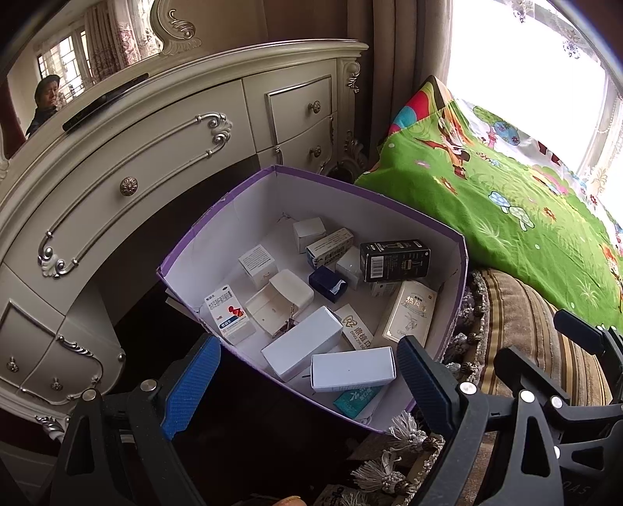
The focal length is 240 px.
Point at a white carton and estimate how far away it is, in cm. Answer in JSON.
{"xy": [319, 332], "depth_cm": 24.6}
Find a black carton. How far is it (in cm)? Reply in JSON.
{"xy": [388, 260], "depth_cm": 26.9}
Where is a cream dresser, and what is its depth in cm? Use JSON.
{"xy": [280, 102], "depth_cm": 34.5}
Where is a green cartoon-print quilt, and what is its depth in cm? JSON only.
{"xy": [453, 160], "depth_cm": 35.7}
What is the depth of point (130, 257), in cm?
63.7
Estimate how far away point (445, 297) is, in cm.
25.1
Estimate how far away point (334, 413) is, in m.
0.146
